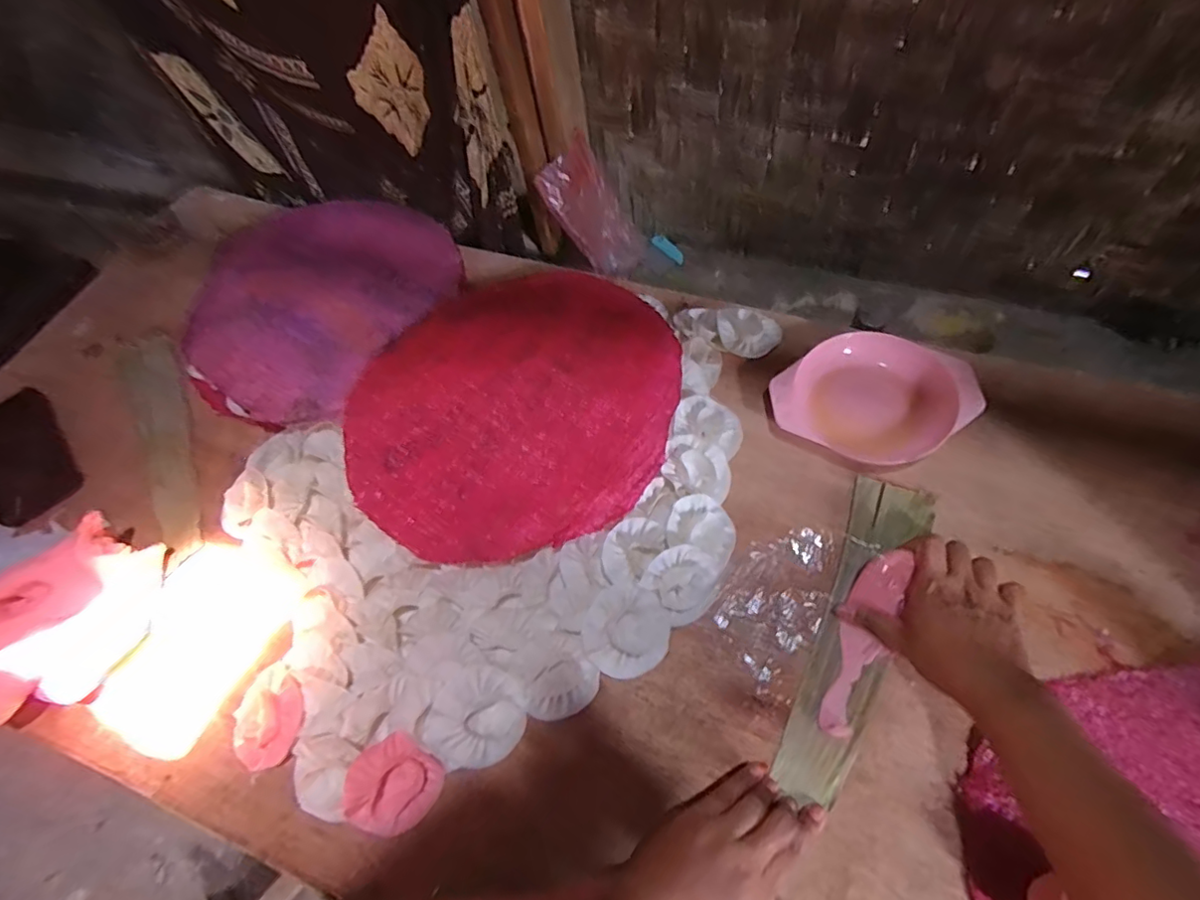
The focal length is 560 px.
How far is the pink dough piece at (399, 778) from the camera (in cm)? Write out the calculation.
Edges: (424, 748), (356, 827)
Real size ≈ 7.9 cm
Apparent size = √((424 − 356)² + (827 − 748)²) = 104 px
Depth = focal length × real size / apparent size = 560 × 7.9 / 104 = 42.5 cm
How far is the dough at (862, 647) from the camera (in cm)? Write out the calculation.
Edges: (899, 548), (826, 734)
Real size ≈ 16.3 cm
Apparent size = √((899 − 826)² + (734 − 548)²) = 200 px
Depth = focal length × real size / apparent size = 560 × 16.3 / 200 = 45.6 cm
